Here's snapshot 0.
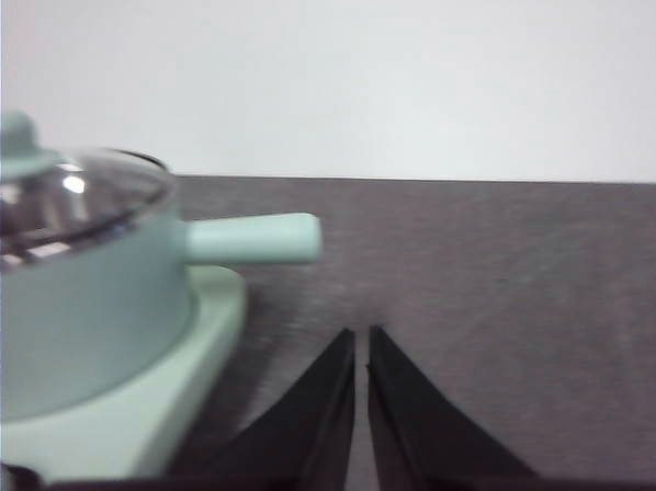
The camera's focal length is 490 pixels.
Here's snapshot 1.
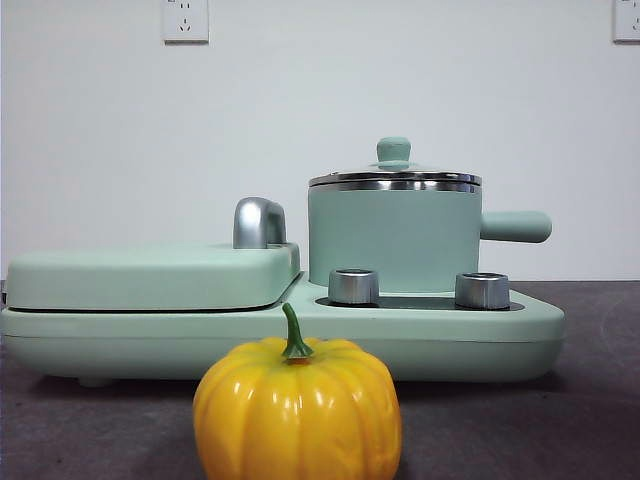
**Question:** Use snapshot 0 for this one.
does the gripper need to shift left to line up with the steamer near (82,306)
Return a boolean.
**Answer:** true

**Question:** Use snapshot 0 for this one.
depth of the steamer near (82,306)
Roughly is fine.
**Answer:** About 0.24 m.

